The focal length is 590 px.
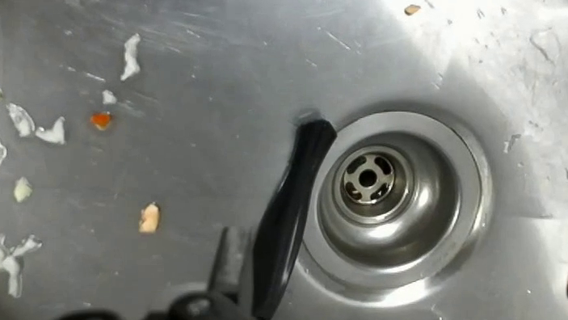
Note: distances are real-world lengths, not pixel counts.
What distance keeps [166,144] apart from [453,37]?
0.549ft

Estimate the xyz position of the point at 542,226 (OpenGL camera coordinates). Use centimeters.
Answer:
(16.3, -4.2, -36.9)

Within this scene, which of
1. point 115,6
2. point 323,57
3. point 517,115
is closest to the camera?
point 115,6

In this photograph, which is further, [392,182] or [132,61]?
[392,182]

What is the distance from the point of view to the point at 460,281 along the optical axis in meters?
0.37

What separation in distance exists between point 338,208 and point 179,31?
137mm

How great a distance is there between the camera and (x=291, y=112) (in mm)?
326

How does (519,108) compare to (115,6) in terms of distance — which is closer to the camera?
(115,6)

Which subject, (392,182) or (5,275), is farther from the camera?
(392,182)

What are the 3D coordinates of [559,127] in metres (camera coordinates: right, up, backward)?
(0.165, 0.019, -0.352)

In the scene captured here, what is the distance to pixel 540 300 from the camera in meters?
0.38

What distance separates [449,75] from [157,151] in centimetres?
16.7

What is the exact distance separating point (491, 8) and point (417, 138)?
0.08m

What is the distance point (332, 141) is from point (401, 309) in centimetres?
12.2

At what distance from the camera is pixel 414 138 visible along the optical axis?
0.35 metres

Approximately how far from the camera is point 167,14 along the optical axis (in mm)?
301

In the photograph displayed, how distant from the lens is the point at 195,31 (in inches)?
12.03

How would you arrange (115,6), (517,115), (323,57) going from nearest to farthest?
(115,6) → (323,57) → (517,115)

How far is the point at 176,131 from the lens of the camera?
12.51 inches

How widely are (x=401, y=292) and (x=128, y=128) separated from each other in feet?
0.64

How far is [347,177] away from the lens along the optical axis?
350 mm

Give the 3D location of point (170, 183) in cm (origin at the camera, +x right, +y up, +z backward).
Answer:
(-6.2, -1.3, -32.5)

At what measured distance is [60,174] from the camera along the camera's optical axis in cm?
31.3
